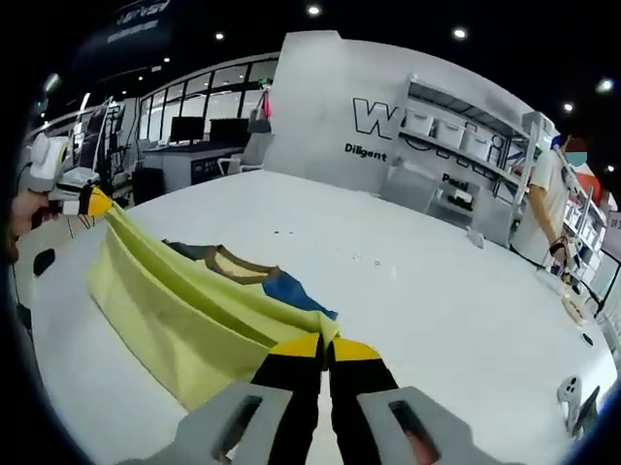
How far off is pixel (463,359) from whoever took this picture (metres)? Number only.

0.21

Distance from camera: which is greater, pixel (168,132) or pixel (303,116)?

pixel (168,132)

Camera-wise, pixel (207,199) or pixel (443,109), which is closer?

pixel (207,199)

